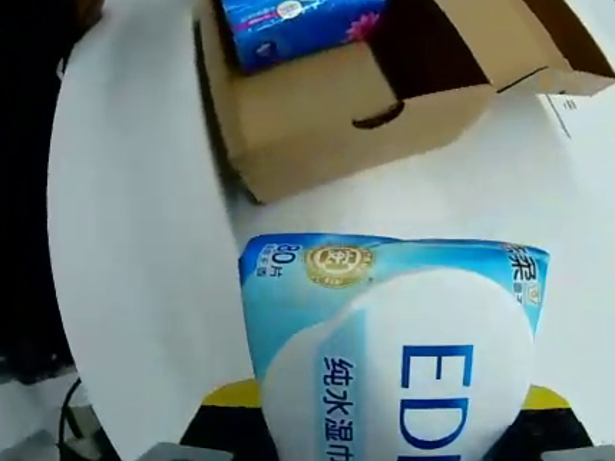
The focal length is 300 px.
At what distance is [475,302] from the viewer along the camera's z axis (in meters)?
0.058

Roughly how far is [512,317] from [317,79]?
9.77 inches

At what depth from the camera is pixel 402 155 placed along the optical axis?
0.219 meters

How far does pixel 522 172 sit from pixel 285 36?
0.243 meters

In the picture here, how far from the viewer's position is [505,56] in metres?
0.151

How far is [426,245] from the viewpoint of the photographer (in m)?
0.069

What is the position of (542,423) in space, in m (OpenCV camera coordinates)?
(0.062, 0.054, 0.051)

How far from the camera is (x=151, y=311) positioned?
22.4 cm

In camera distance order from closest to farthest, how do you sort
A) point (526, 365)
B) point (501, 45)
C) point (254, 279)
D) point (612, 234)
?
point (526, 365)
point (254, 279)
point (501, 45)
point (612, 234)

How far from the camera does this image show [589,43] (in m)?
0.138

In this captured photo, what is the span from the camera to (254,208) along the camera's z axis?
0.232 metres

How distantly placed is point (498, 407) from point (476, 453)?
0.60 inches

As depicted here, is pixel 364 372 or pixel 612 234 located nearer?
pixel 364 372

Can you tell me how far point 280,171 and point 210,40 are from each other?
0.122 metres

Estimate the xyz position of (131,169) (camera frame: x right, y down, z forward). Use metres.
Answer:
(-0.170, -0.058, 0.246)

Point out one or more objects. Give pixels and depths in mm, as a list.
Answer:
- blue tissue pack (298, 2): 196 mm
- shoe box (351, 128): 148 mm

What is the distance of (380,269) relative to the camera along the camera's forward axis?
6.8 cm

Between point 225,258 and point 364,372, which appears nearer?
point 364,372
